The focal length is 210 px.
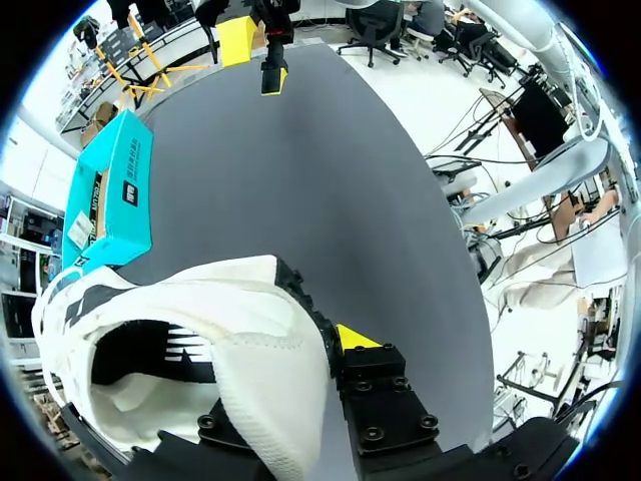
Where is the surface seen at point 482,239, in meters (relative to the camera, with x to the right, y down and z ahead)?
(0.807, -0.028, 0.818)

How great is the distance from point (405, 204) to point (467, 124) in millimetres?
1920

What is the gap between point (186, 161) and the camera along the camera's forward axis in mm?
430

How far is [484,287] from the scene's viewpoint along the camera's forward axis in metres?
1.112

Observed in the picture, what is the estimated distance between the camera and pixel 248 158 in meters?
0.429

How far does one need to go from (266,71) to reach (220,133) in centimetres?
34.5

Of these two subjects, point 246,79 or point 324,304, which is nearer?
point 324,304

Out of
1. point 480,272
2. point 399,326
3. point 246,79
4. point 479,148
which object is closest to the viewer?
point 399,326

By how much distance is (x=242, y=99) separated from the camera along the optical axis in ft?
1.534

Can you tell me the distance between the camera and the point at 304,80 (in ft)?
1.584

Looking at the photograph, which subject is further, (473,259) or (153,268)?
(473,259)

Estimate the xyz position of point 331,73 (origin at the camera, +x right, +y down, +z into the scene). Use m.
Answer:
(0.037, -0.529, 0.492)

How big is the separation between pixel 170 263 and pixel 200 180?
0.199 metres

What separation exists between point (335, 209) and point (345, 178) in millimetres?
73

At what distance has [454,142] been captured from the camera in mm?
1345

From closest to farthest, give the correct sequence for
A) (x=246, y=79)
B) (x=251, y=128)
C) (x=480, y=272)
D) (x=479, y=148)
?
(x=251, y=128), (x=246, y=79), (x=480, y=272), (x=479, y=148)

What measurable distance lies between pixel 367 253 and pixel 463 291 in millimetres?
244

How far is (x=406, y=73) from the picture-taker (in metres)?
1.512

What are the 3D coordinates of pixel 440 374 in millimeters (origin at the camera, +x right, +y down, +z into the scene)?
(270, 286, 349)

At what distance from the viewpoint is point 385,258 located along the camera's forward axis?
0.393 meters

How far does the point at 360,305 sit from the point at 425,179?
1.029 ft

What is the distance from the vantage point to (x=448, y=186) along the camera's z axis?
3.054 feet
